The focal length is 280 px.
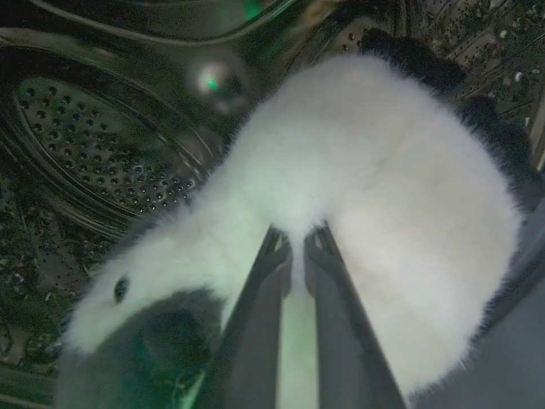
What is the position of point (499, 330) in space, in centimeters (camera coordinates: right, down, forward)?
(13.6, 7.6, 15.1)

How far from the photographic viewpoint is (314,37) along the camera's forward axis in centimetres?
34.3

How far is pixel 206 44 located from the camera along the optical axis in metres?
0.320

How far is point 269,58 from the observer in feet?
1.132

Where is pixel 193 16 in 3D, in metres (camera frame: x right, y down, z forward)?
(-0.085, -0.201, 0.297)

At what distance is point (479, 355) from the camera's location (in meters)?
0.156

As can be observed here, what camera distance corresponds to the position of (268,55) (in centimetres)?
34.3

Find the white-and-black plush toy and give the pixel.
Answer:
(386, 170)

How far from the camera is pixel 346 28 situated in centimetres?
34.3

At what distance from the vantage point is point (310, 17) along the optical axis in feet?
1.075

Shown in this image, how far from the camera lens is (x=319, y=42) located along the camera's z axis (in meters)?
0.348
